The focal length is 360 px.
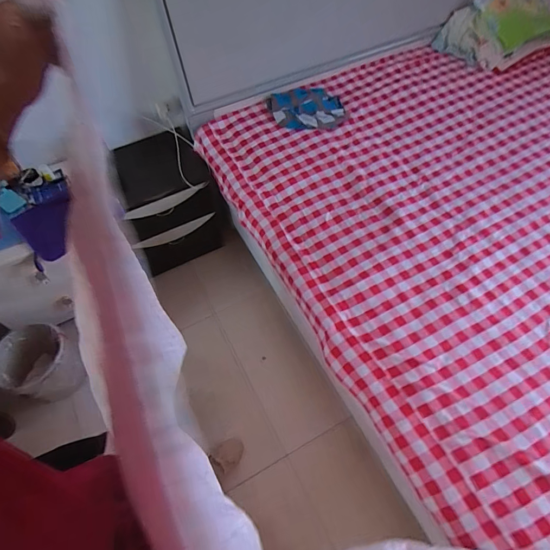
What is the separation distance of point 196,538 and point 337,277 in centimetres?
86.0

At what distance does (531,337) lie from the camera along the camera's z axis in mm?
861

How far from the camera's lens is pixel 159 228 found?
1.33 metres

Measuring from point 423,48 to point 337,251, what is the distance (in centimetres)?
105.3

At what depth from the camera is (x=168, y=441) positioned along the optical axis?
181 millimetres

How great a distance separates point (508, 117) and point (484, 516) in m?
1.24

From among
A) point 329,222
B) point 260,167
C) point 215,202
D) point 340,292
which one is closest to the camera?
point 340,292

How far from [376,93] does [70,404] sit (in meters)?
1.59

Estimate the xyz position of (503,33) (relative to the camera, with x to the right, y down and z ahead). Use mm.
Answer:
(861, -910, 1371)

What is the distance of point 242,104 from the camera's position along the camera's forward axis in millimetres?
1330

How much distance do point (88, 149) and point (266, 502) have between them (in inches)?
50.64

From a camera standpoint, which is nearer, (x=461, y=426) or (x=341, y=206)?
(x=461, y=426)

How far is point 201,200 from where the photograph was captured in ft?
4.34

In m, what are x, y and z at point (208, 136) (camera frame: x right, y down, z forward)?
(-0.236, -0.491, 1.292)

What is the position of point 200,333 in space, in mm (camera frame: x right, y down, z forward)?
(-294, 231, 1445)

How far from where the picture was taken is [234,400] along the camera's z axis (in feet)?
4.32

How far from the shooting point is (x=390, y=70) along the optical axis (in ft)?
4.68

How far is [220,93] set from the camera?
4.220 feet

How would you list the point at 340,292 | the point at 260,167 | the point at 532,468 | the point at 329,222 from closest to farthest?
the point at 532,468, the point at 340,292, the point at 329,222, the point at 260,167

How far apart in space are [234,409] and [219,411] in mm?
53

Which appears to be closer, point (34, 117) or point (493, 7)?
point (34, 117)

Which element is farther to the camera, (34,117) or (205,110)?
(205,110)

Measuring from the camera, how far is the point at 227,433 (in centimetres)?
125.4
